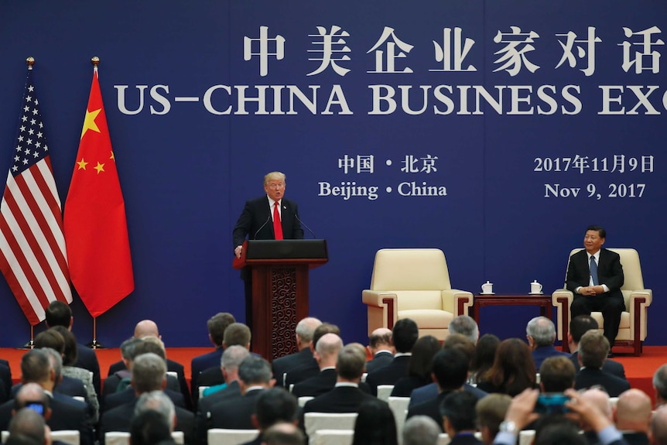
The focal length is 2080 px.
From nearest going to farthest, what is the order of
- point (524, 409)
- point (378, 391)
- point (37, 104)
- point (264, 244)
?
point (524, 409)
point (378, 391)
point (264, 244)
point (37, 104)

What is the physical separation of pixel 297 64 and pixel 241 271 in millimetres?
4845

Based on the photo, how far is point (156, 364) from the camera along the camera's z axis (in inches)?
344

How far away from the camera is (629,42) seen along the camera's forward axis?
20250 millimetres

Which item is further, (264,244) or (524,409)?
(264,244)

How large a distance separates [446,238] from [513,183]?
2.79 ft

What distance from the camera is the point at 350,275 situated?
2016 cm

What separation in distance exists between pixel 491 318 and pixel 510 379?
1046cm

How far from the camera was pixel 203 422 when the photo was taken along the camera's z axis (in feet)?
29.5

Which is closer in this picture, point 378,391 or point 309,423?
point 309,423

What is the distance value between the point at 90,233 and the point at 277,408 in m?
12.3

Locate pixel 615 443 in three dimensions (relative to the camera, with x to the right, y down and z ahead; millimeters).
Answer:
(874, 686, 6449)

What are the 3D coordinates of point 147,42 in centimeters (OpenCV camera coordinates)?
(-177, -172, 1983)

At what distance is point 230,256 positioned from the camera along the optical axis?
1997 cm

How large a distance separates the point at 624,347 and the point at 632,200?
67.9 inches

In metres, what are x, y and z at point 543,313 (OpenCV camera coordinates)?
(1.96, 0.85, 19.45)

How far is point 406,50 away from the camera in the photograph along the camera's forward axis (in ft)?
65.9

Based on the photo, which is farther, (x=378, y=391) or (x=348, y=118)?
(x=348, y=118)

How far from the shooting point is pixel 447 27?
20.1 metres

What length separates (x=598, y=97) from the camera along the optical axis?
20.2 m

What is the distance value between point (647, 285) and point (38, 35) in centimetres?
634

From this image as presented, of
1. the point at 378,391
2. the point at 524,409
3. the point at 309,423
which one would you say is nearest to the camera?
the point at 524,409

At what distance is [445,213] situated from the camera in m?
20.2
